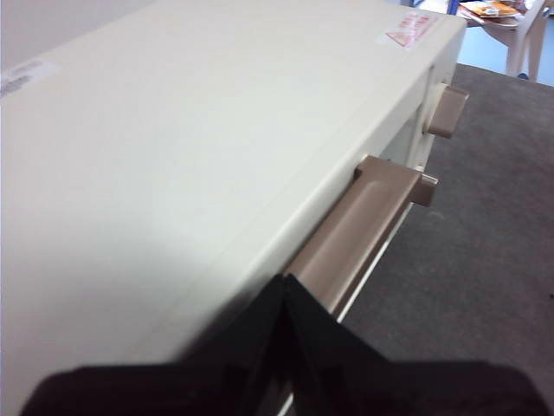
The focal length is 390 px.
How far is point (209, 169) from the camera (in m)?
0.164
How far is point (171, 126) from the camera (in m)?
0.185
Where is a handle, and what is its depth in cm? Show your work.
Position in the image: (359, 235)
Endpoints: (332, 209), (384, 248)
Size in the image = sqrt((384 - 332)^2 + (248 - 209)^2) = 65 px
Real size: about 2.7 cm
Depth = focal length * real size / size in the image = 390 * 2.7 / 65 = 16.2 cm
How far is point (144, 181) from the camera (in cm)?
16.0
